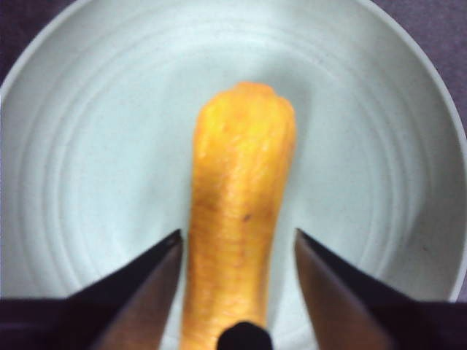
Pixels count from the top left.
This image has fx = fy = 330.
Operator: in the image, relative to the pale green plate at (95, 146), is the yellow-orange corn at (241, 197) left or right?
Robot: right
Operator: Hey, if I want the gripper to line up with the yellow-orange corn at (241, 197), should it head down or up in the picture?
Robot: up
